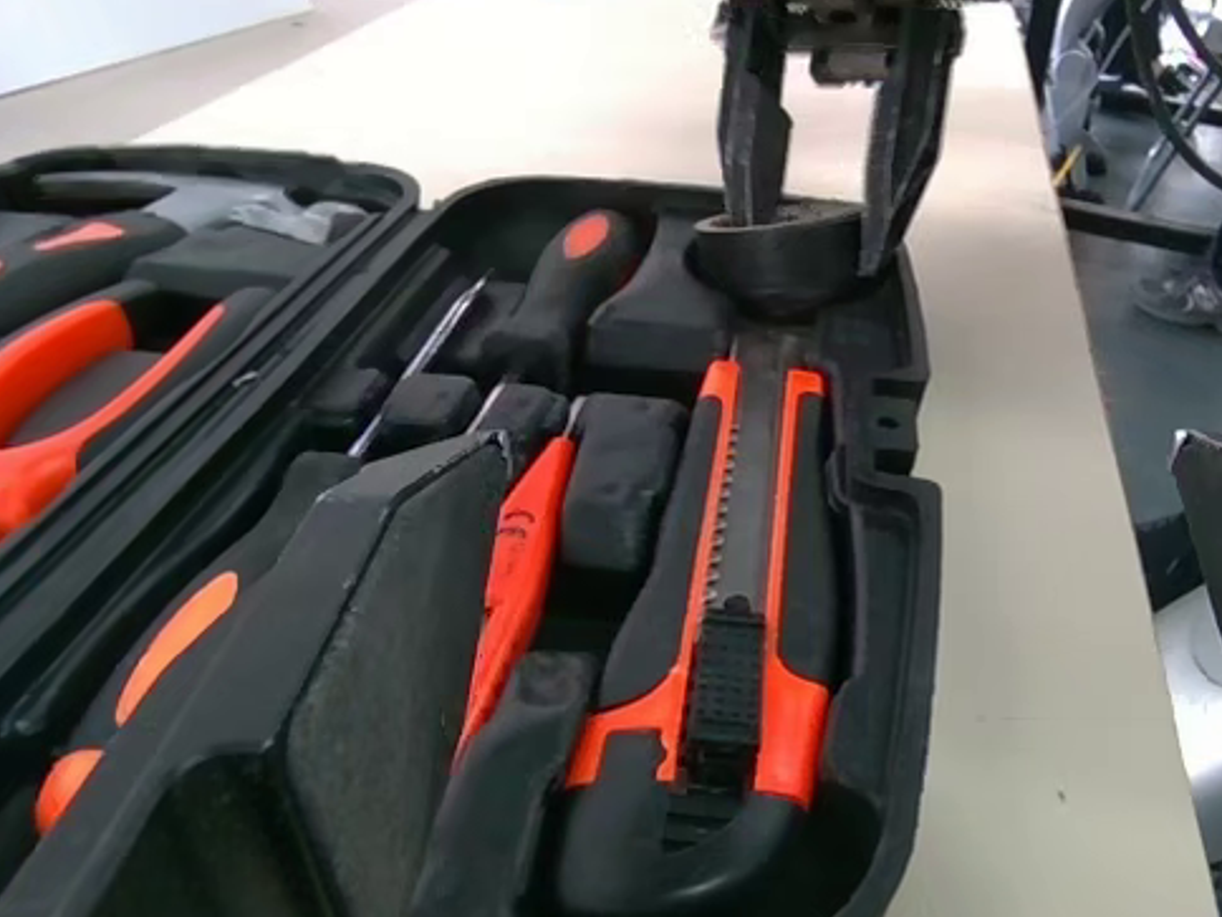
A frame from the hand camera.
> Measured side to side, is the black tape roll larger than 0.4 inches?
Options: Yes | No
Yes
> Estimate the actual length of the black tape roll.
Options: 1.9 inches | 1.1 inches | 3.4 inches | 5.9 inches
1.9 inches
